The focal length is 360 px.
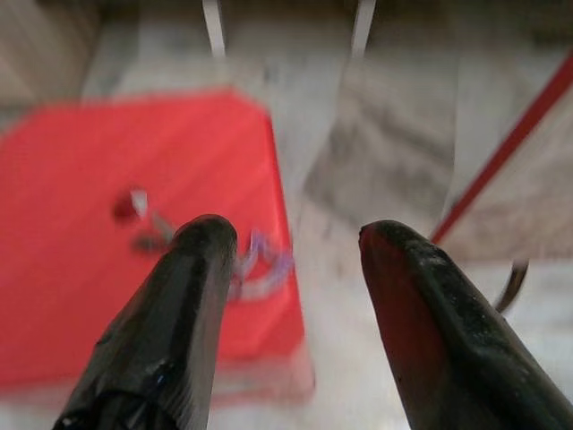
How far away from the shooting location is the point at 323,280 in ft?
2.410

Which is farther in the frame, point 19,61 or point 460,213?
point 19,61

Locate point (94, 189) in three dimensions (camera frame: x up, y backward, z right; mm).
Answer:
(17, -327, -167)

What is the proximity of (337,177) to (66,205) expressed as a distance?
636 millimetres

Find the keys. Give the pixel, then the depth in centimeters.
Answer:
(275,269), 28.1 centimeters

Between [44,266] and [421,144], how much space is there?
840 millimetres

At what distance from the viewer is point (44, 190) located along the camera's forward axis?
329mm

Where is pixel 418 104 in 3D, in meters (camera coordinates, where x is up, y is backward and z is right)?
(0.278, -0.953, 0.376)

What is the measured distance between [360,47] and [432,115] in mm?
292

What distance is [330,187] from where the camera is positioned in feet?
2.778

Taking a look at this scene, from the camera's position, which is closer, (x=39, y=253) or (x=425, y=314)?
(x=425, y=314)

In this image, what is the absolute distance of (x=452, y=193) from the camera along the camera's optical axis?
2.722 feet

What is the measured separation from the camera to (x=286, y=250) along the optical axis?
0.293 meters

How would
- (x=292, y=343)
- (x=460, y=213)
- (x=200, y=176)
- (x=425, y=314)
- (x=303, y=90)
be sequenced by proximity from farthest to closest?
(x=303, y=90), (x=460, y=213), (x=200, y=176), (x=292, y=343), (x=425, y=314)

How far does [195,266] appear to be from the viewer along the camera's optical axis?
6.8cm

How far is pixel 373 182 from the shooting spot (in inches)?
33.44

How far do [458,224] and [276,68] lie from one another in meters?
0.793

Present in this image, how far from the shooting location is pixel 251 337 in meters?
0.258
